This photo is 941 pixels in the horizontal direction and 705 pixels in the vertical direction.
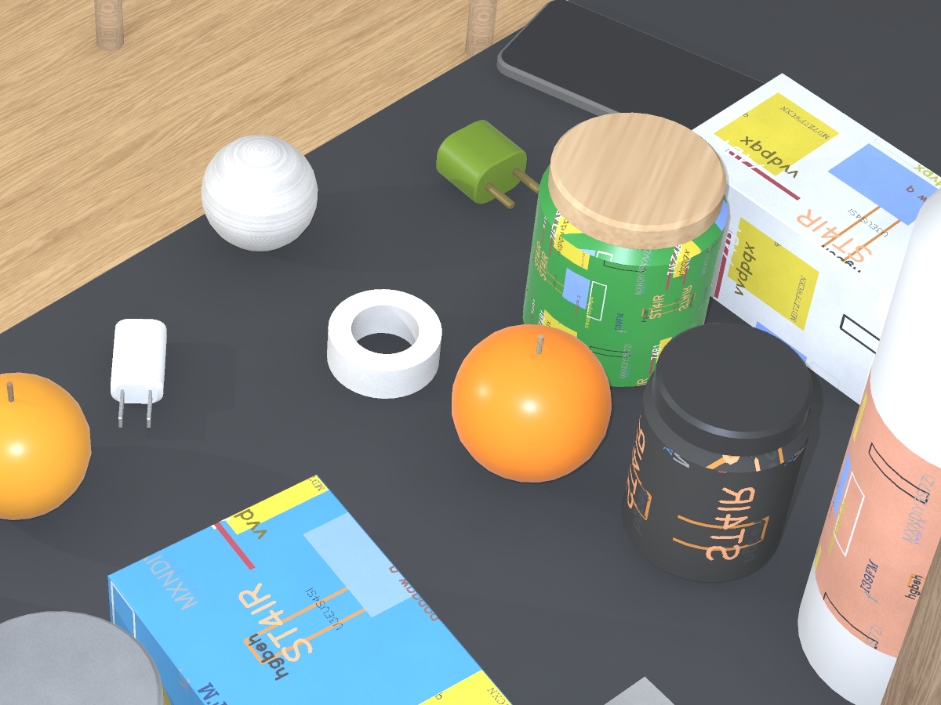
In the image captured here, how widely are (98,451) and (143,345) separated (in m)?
0.056

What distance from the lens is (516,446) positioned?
996 mm

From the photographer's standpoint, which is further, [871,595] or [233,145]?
[233,145]

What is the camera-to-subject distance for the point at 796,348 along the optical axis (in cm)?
109.9

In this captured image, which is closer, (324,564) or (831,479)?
(324,564)

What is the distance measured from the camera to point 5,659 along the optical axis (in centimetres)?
80.7

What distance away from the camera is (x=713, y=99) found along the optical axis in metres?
1.222

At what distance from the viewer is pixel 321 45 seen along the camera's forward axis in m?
2.363

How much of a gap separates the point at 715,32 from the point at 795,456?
0.390 metres

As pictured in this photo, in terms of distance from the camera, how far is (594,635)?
3.215ft

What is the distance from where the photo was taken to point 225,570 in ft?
2.975

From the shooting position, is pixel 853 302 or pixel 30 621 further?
pixel 853 302

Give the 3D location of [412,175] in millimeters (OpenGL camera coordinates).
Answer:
(-30, 91, -1174)

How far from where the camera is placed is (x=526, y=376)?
0.993 meters

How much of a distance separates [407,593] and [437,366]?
0.193 m

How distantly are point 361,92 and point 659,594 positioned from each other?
138.3 cm

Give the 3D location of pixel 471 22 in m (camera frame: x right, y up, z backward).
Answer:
(0.001, 0.339, -2.338)

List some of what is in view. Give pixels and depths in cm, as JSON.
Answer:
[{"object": "charger", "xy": [483, 163], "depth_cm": 114.6}]
